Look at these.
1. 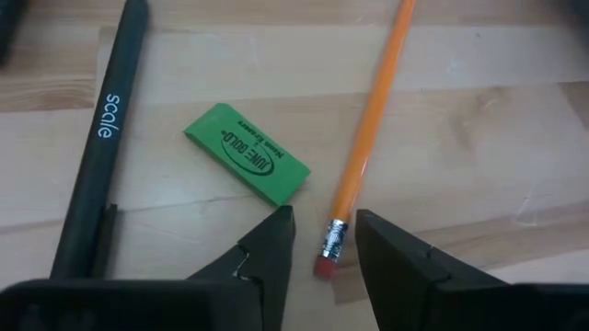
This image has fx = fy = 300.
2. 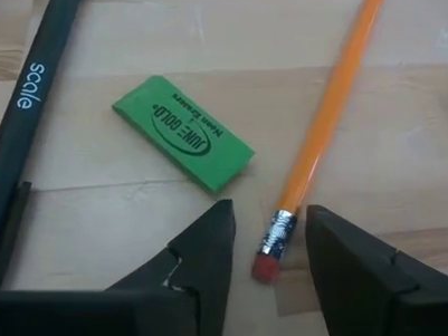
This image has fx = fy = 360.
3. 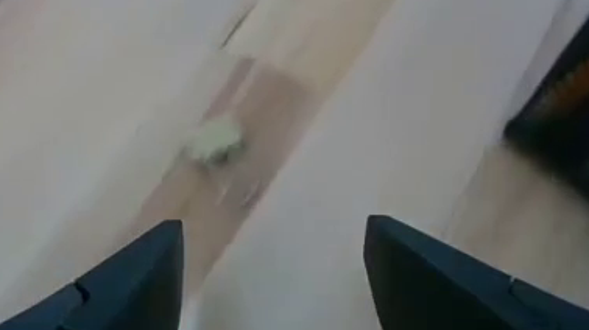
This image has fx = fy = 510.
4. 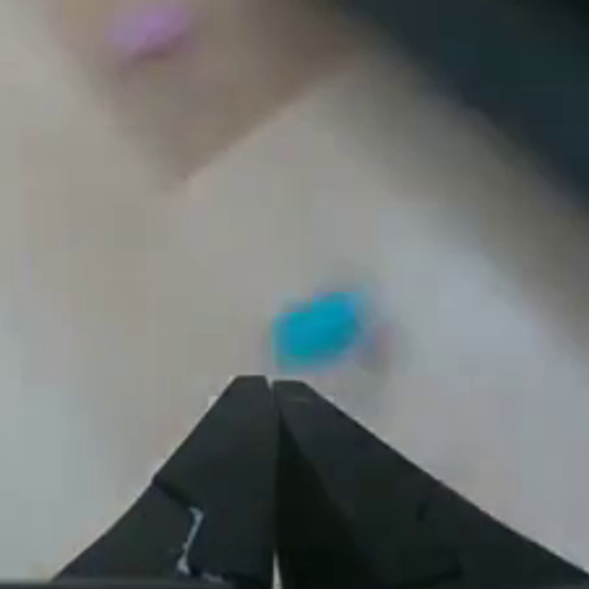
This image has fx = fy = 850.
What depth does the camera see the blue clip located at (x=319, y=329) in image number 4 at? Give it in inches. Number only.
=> 6
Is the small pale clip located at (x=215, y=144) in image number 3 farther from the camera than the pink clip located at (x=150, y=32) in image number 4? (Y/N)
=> N
